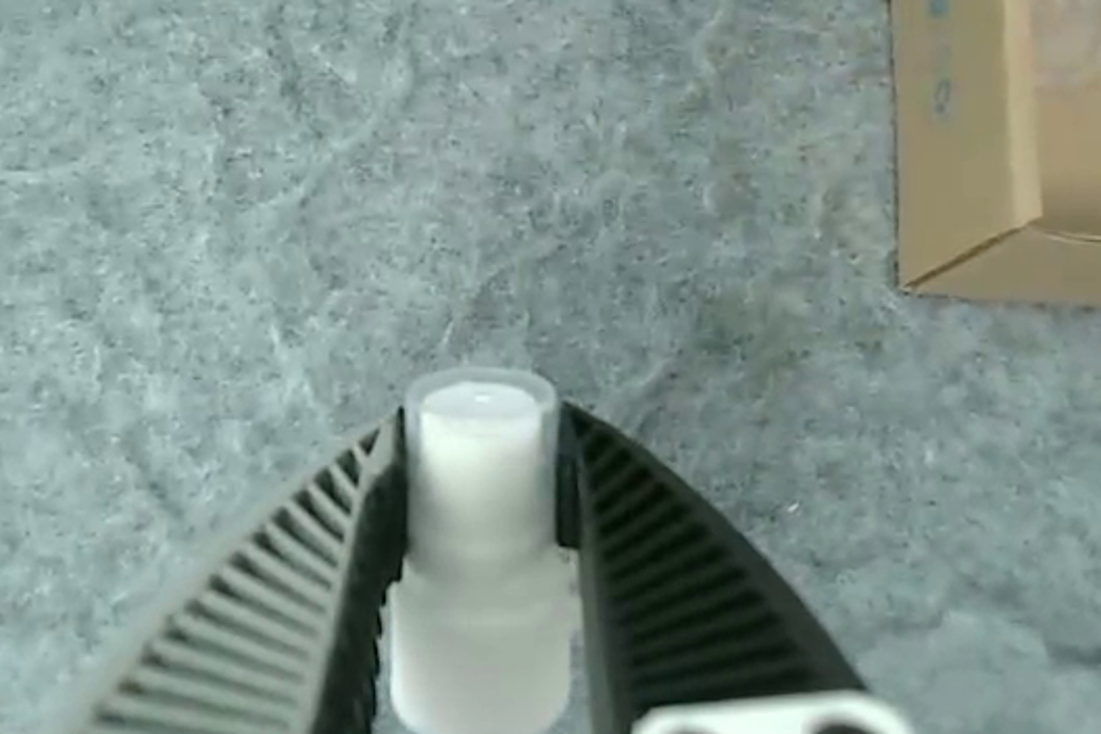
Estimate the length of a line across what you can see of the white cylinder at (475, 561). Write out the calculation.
True size: about 2.1 cm
Opposite edges: (408, 558), (564, 566)
Apparent size = sqrt((564 - 408)^2 + (566 - 558)^2) = 156 px
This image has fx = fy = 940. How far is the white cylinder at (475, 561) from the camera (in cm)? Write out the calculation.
Depth = focal length * true size / apparent size = 940 * 2.1 / 156 = 12.7 cm
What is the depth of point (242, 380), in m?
0.205
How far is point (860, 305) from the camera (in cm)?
21.2
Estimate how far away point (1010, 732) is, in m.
0.194
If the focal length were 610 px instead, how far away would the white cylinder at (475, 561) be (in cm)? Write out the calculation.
Depth = focal length * true size / apparent size = 610 * 2.1 / 156 = 8.2 cm
